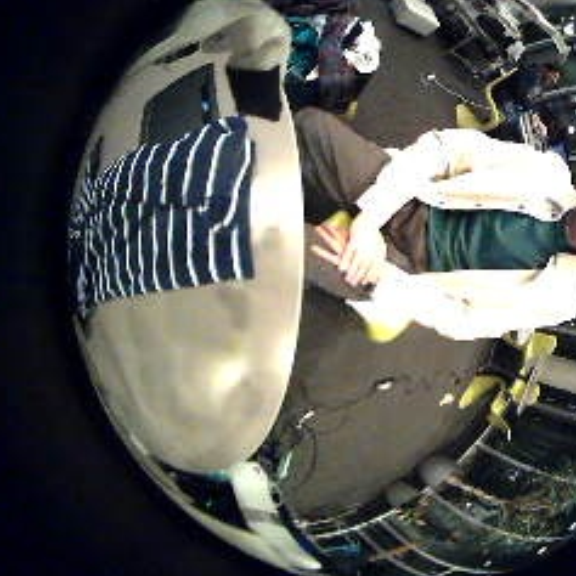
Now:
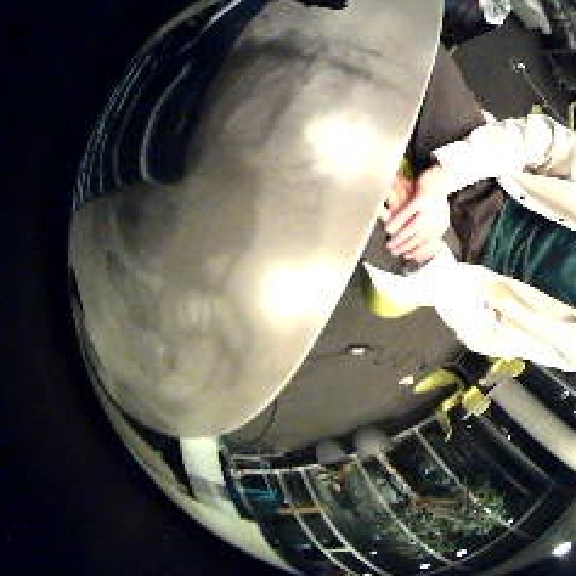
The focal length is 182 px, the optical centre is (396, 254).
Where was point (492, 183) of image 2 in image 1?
[414, 202]
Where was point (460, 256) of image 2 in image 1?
[409, 267]
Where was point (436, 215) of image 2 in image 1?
[371, 245]
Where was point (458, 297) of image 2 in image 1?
[416, 300]
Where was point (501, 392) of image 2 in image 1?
[550, 373]
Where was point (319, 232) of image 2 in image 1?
[278, 283]
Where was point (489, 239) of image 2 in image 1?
[429, 245]
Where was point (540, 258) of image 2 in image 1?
[477, 243]
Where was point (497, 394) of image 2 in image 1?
[545, 377]
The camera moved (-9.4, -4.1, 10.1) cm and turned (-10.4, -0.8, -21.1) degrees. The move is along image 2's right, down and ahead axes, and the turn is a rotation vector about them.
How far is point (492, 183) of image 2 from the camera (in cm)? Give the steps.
Same point in image 1: (414, 202)
Lens distortion: too large to triangulate
Depth by eye ~ 38.9 cm
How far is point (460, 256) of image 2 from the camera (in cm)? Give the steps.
Same point in image 1: (409, 267)
Lens distortion: small
Corrected for the turn = (409, 267) rotated by (10.4, 0.8, 21.1) degrees = (412, 239)
Shift in x = 412 - 460 = -48 px
Pixels from centre = 412 - 396 = 16 px
Depth = (focal length * move right - pixels from centre * move ahead) / shift = (182 * (-9.4) - 16 * 10.1) / (-48) = (-1710.8 - 161.6) / (-48) = -1872.4 / (-48) = 39.0 cm
